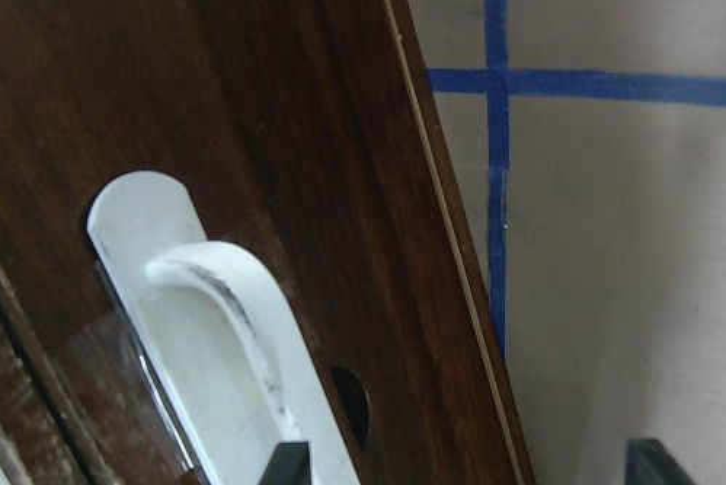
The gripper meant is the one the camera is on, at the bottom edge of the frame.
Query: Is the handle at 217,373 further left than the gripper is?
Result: yes
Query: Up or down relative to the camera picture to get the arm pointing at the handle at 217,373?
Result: up
